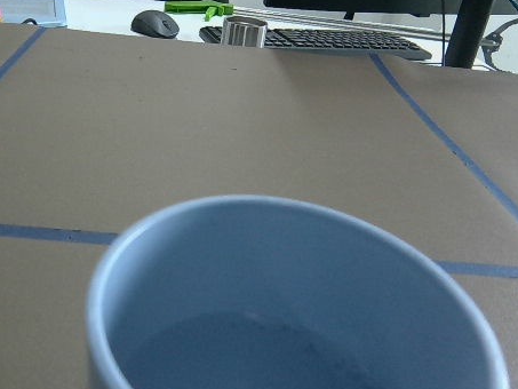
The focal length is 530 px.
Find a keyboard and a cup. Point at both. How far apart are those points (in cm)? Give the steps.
Keyboard: at (327, 41), depth ~ 102.9 cm
Cup: at (287, 322), depth ~ 14.7 cm
Gap in the image plane ~ 38.1 cm
Depth gap = 102.9 - 14.7 = 88.2 cm
Total distance = sqrt(gap in the image plane**2 + depth gap**2) = sqrt(38.1**2 + 88.2**2) = 96.1 cm
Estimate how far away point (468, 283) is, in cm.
28.8
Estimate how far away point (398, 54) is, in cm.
103.5
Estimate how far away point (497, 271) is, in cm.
29.9
